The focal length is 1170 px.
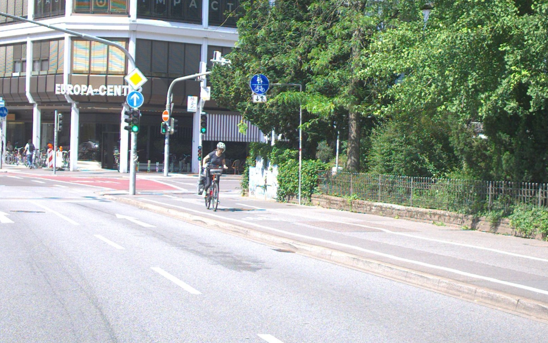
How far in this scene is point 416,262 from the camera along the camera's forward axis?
16.4m

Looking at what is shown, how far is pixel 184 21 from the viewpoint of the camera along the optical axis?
6505 cm

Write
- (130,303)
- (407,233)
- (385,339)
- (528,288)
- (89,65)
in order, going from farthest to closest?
1. (89,65)
2. (407,233)
3. (528,288)
4. (130,303)
5. (385,339)

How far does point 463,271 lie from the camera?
15.1m

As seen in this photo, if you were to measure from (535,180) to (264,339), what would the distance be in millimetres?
13310

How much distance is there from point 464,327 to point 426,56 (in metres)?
12.0

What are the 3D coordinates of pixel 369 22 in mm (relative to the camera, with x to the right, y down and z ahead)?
(2554, -3985, 31521)

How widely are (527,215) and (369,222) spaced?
451 cm

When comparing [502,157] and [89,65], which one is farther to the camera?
[89,65]

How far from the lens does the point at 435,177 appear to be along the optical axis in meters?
28.8

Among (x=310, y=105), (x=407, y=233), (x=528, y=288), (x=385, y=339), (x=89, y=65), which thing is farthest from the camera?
(x=89, y=65)

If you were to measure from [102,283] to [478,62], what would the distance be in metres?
9.92

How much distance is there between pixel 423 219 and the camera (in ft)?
88.0

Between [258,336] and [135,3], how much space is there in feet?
180

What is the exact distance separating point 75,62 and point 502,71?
44.9 meters

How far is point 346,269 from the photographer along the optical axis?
16.6 meters

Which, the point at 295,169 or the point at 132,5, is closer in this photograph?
the point at 295,169

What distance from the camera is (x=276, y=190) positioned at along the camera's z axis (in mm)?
38676

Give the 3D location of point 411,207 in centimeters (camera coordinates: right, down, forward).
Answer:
(322, 83, 2741)

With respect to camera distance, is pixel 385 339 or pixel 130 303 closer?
pixel 385 339

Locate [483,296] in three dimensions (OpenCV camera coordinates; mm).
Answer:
(2373, 1406, 13321)

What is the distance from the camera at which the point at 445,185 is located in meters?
27.0

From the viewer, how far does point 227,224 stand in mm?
25147
